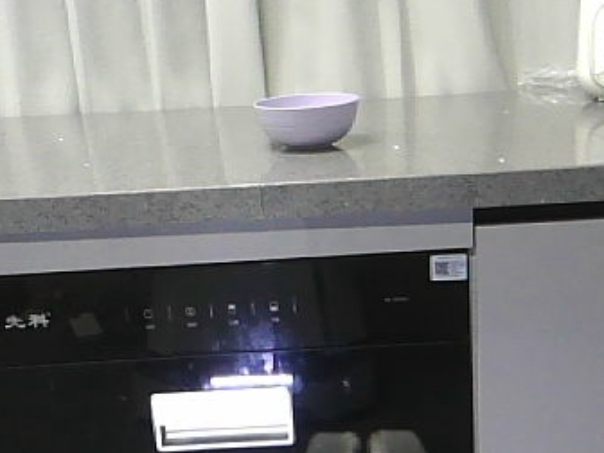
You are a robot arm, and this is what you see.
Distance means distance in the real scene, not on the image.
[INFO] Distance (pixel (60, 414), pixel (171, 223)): 28 centimeters.
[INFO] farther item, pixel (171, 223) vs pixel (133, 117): Pixel (133, 117).
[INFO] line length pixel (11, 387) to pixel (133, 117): 58 centimeters.
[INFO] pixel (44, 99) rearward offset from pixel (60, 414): 55 centimeters.
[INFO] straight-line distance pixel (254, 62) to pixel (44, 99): 38 centimeters.
